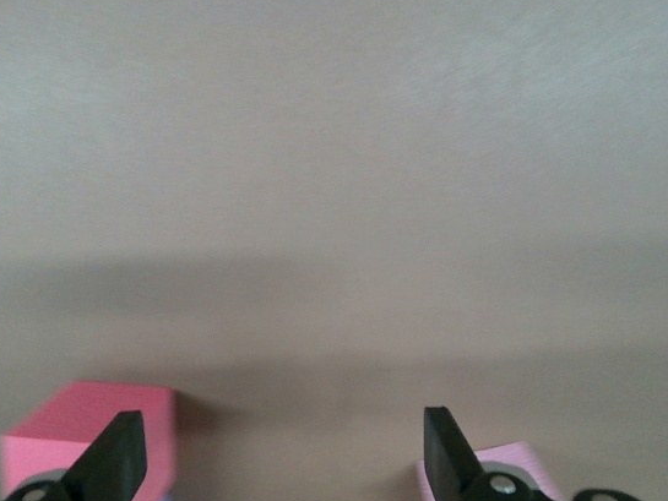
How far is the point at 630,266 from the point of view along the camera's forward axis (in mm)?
257

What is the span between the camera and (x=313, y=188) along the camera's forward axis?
253 mm

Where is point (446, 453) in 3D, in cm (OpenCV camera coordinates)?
(2.9, 5.3, 12.5)

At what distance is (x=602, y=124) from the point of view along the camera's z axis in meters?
0.245

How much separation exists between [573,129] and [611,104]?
0.072ft

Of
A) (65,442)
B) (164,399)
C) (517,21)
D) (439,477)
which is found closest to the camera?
(439,477)

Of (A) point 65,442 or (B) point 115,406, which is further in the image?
(B) point 115,406

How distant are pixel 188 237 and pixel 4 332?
0.413ft

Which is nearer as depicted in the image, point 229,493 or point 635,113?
point 635,113

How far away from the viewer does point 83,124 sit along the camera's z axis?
0.250 m

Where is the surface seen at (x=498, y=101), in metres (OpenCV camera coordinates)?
(0.084, -0.077, 0.244)

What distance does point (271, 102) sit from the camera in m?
0.246

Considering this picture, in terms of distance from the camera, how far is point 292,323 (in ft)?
0.868

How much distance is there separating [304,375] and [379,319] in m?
0.053

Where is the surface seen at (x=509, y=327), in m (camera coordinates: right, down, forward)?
(0.096, 0.042, 0.263)

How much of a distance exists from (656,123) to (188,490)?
330 millimetres

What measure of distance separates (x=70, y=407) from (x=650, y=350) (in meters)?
0.309

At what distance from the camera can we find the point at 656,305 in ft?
0.853

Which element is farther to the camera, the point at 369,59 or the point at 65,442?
the point at 369,59

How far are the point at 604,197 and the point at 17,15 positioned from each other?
325 mm

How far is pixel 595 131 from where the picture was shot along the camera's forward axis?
24.6 cm

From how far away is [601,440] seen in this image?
0.895 feet

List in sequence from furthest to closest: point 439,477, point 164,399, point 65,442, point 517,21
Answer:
1. point 164,399
2. point 517,21
3. point 65,442
4. point 439,477
